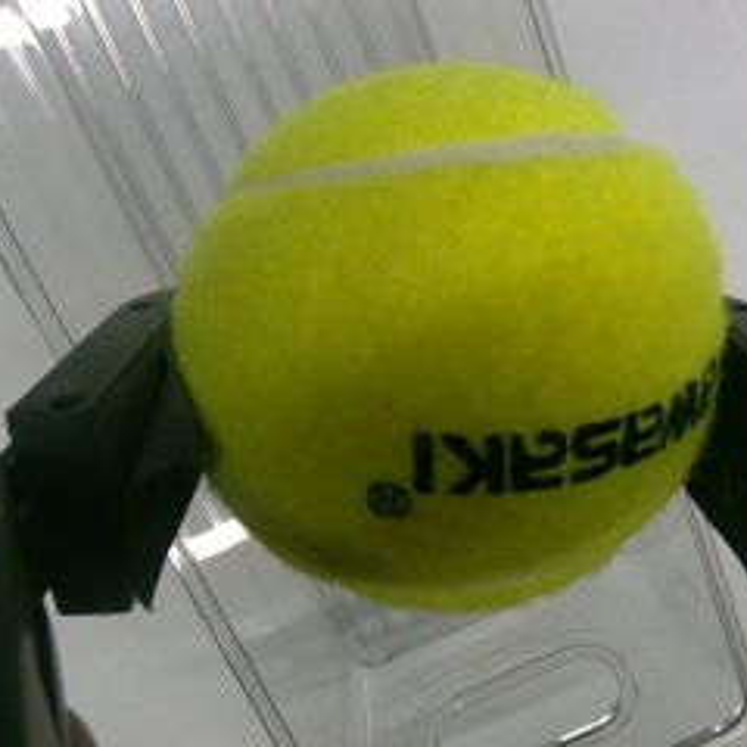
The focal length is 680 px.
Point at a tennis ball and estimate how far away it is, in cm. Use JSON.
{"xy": [446, 322], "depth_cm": 5.3}
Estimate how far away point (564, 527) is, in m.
0.061
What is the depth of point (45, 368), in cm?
18.4
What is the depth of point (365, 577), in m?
0.066
